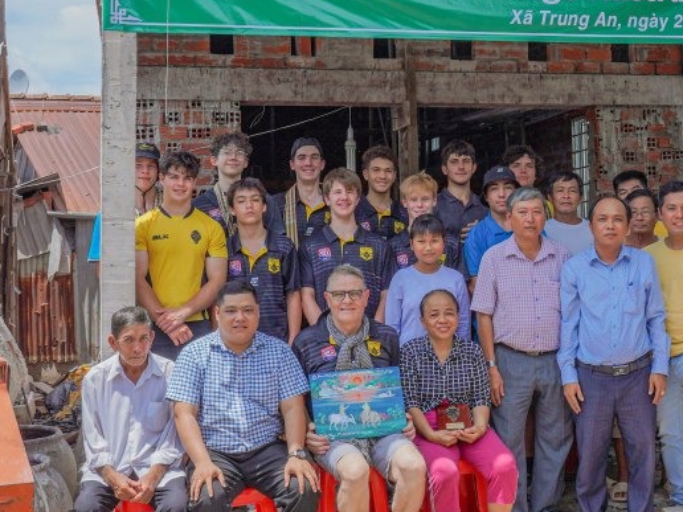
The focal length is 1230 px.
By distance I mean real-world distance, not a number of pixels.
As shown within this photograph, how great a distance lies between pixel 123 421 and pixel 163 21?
2.04m

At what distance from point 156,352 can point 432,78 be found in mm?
2829

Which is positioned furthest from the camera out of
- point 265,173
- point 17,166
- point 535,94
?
point 17,166

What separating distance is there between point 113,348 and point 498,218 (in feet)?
7.34

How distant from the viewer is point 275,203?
6.85m

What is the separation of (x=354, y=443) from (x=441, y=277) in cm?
102

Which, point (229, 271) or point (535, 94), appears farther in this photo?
point (535, 94)

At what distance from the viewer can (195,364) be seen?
6.03m

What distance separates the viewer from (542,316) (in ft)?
21.1

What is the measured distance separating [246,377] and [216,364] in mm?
159

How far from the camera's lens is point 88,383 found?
5989 millimetres

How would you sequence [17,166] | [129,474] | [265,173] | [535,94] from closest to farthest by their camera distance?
1. [129,474]
2. [535,94]
3. [265,173]
4. [17,166]

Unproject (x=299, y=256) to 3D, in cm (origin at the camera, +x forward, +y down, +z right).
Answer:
(665, 0, -22)

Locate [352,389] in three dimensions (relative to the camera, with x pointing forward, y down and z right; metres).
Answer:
(6.12, 0.65, 0.06)

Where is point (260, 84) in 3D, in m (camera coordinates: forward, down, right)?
(7.95, -1.11, -0.52)

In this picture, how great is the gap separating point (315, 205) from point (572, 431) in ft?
6.03

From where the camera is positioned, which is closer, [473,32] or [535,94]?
[473,32]

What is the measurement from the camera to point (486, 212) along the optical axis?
7134 millimetres

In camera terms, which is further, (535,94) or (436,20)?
(535,94)

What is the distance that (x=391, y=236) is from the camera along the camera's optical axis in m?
6.80

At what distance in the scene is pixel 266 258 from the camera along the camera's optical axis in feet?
21.6

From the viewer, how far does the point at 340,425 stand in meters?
6.10

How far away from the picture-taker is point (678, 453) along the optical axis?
645 cm
